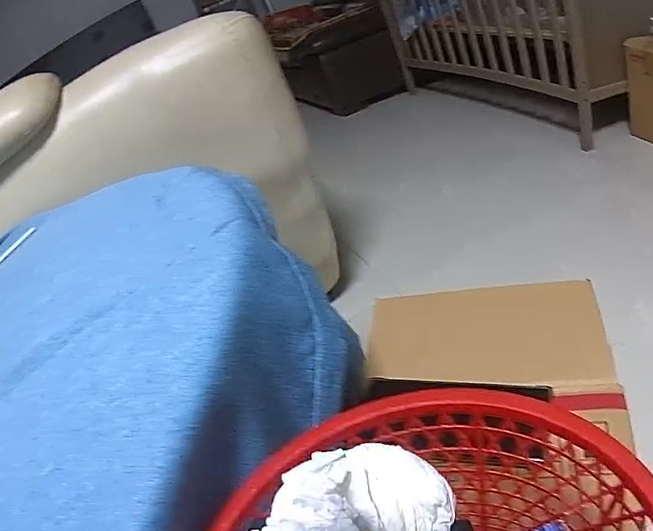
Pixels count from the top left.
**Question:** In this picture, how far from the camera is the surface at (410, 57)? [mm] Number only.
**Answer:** 2412

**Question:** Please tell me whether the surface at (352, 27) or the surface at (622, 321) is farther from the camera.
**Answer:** surface at (352, 27)

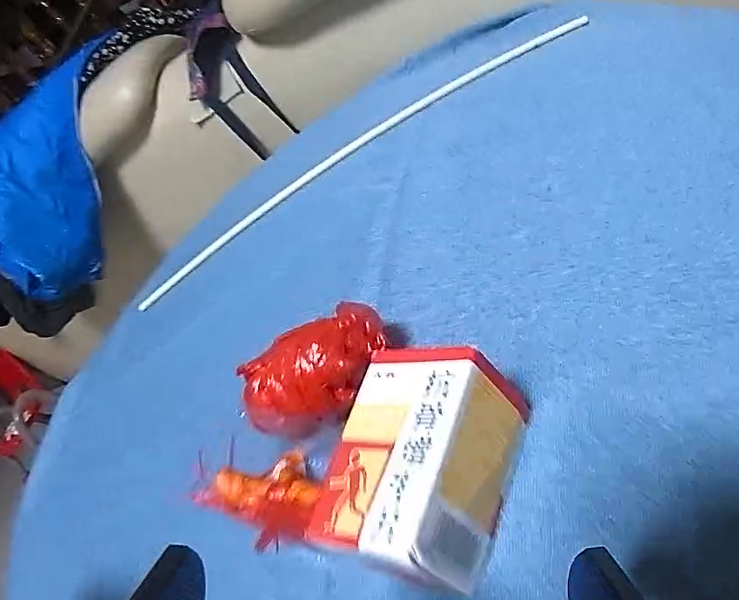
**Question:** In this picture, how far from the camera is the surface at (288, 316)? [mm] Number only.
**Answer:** 367

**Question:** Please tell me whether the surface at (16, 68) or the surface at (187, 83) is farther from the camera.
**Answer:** surface at (16, 68)

